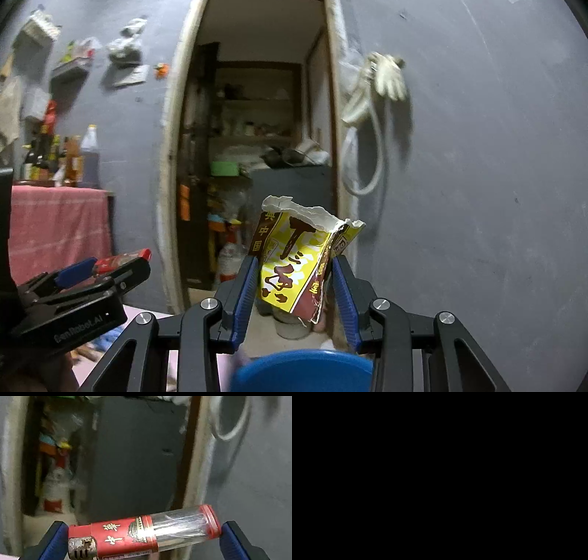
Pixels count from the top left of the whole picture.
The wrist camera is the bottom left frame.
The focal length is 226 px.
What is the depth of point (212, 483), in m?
0.93
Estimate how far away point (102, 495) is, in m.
1.17
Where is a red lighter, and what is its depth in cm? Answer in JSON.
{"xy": [141, 533], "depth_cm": 11.2}
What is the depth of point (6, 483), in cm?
65.1
